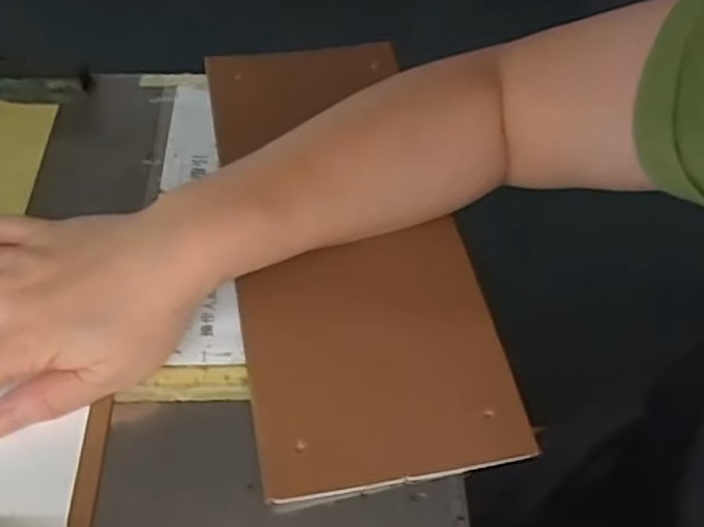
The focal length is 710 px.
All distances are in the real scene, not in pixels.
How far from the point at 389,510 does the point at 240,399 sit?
0.084 meters

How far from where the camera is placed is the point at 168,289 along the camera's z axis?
12.51 inches

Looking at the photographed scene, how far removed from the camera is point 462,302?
372mm

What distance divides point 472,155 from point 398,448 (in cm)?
14.8

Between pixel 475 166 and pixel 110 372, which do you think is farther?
pixel 475 166

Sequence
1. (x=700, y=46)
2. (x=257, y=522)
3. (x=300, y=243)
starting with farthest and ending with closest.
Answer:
1. (x=300, y=243)
2. (x=257, y=522)
3. (x=700, y=46)

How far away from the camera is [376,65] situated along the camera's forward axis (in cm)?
46.2

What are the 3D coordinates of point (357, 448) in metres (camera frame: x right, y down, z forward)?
(0.002, 0.082, 0.317)

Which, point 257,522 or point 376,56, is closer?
point 257,522

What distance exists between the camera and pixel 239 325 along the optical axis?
352mm

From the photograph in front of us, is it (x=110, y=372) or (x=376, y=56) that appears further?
(x=376, y=56)

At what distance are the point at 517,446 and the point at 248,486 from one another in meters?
0.121

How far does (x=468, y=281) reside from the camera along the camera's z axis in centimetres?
37.7

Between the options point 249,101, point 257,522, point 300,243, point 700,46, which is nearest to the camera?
point 700,46

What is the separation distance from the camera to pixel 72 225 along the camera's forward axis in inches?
13.38

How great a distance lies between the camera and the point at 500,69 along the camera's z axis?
37.3cm

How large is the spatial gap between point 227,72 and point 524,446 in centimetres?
28.5

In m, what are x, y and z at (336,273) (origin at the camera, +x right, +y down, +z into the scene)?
(-0.008, 0.006, 0.376)

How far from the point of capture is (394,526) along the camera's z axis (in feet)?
0.992

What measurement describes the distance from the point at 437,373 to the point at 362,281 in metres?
0.064

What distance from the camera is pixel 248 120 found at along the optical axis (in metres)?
0.436

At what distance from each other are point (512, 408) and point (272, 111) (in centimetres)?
23.0

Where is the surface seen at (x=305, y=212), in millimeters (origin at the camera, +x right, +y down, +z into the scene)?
(-22, -24, 337)
